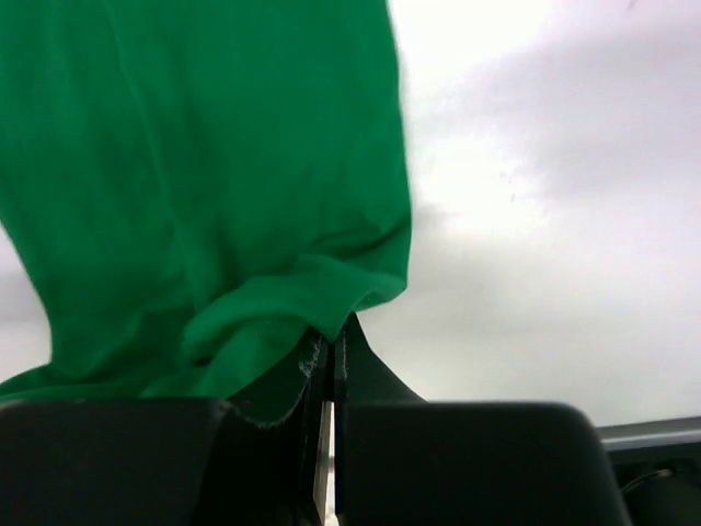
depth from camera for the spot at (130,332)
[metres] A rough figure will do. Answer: Estimated at 0.23 metres.
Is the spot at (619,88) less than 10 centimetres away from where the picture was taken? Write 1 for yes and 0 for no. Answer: 0
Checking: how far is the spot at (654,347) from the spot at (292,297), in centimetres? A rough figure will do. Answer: My estimate is 22 centimetres.
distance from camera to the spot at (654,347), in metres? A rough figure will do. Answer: About 0.25 metres.
